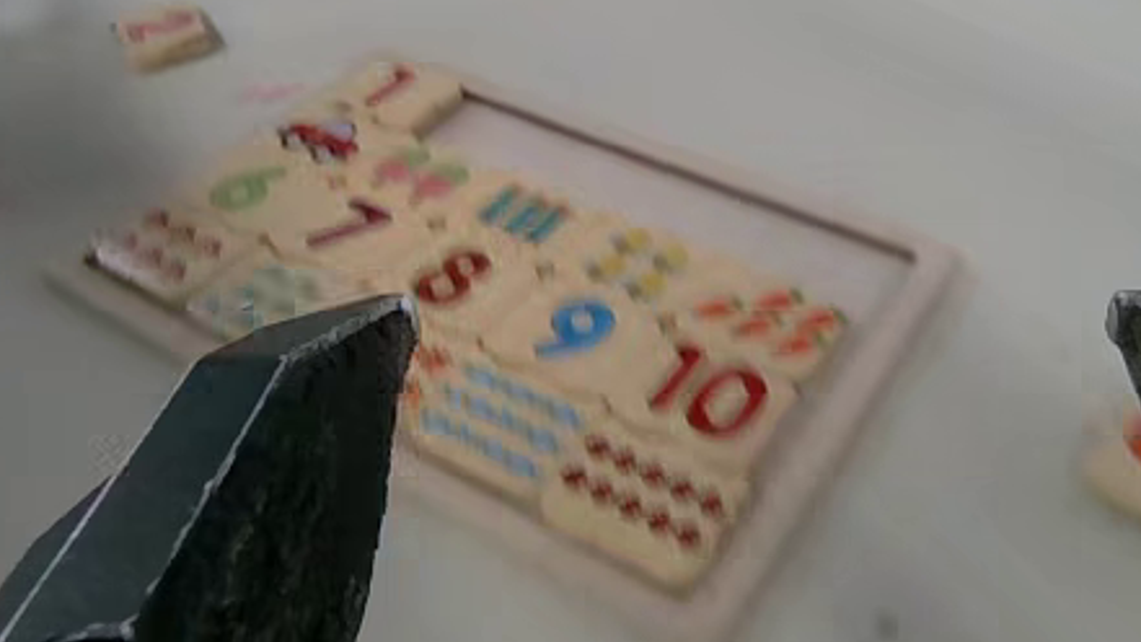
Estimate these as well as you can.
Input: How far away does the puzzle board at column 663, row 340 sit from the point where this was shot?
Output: 23.1 cm
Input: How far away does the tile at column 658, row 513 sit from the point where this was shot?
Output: 19.6 cm
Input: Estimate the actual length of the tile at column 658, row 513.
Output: 3.6 cm
